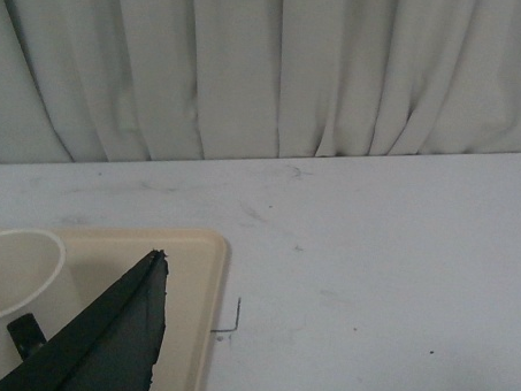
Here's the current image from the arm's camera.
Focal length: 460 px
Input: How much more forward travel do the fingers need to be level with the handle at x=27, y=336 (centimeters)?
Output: 12.1
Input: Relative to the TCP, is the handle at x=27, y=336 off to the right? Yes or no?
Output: No.
